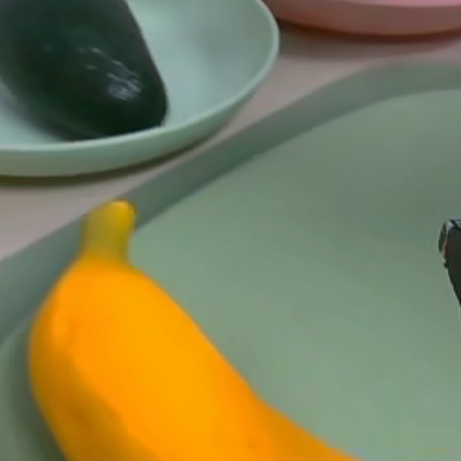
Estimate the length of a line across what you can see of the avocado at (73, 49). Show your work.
Real size ≈ 5.6 cm
Endpoints: (0, 81), (136, 22)
Size in the image = √((136 - 0)² + (81 - 22)²) = 148 px
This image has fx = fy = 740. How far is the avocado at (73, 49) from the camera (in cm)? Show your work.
Depth = focal length · real size / size in the image = 740 · 5.6 / 148 = 28.0 cm
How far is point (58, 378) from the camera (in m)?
0.152
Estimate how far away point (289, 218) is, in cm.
23.4
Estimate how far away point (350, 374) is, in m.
0.184
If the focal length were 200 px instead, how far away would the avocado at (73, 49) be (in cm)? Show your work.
Depth = focal length · real size / size in the image = 200 · 5.6 / 148 = 7.6 cm
